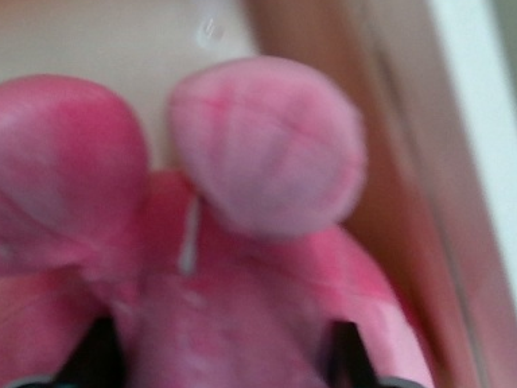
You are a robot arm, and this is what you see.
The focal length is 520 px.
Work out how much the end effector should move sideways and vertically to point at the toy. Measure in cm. 0.2 centimeters left and 2.8 centimeters up in the gripper's frame.
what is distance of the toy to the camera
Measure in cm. About 15.5 centimeters from the camera.
